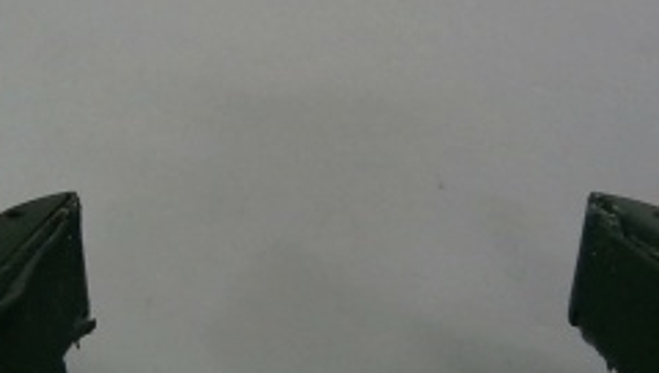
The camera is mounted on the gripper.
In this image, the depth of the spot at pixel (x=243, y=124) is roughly 16 cm.
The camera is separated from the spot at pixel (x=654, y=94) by 17 cm.
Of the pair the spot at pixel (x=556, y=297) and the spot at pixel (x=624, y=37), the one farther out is the spot at pixel (x=624, y=37).
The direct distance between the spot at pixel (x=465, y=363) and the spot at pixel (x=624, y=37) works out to 11 cm.
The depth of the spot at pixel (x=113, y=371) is 12 cm.
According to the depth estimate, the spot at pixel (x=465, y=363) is 13 cm from the camera.
